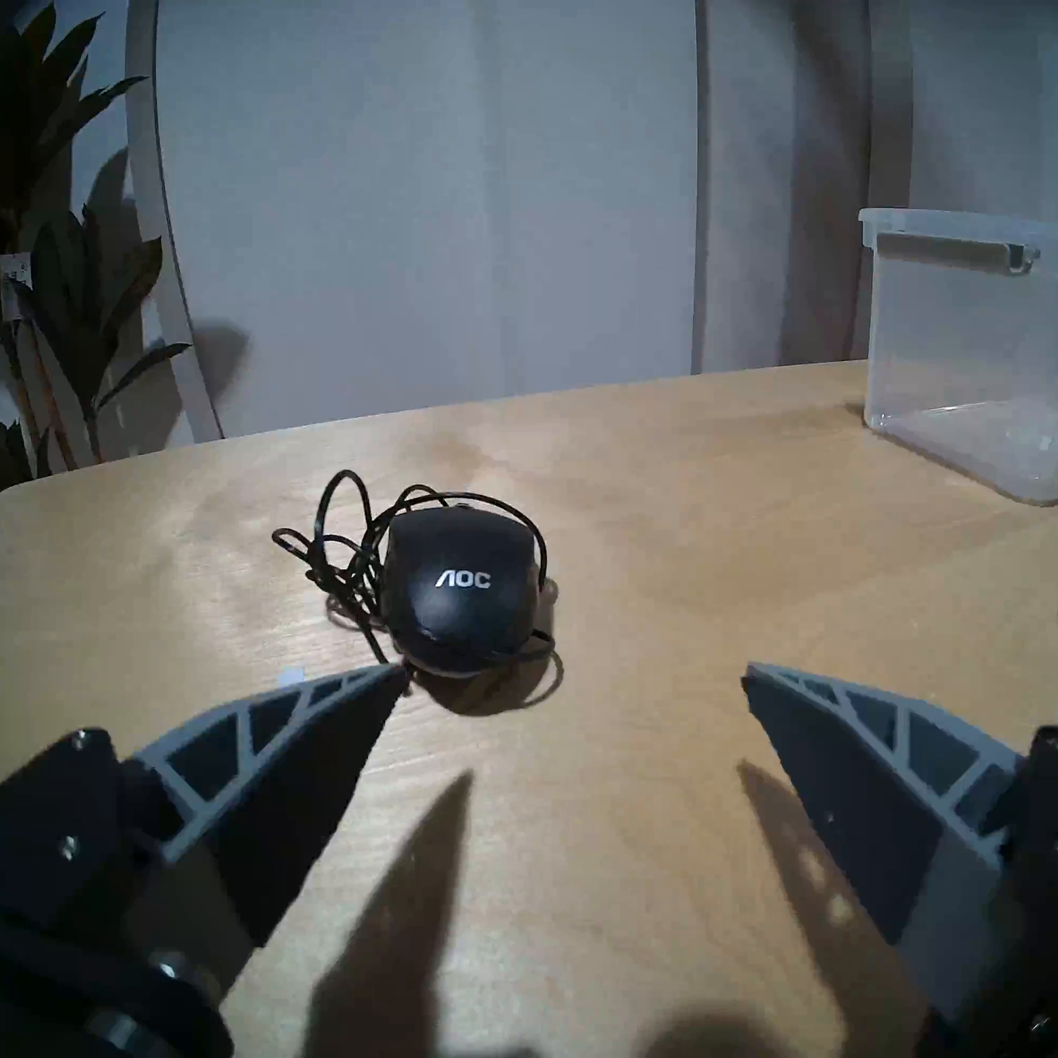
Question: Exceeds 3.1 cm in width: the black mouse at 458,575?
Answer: yes

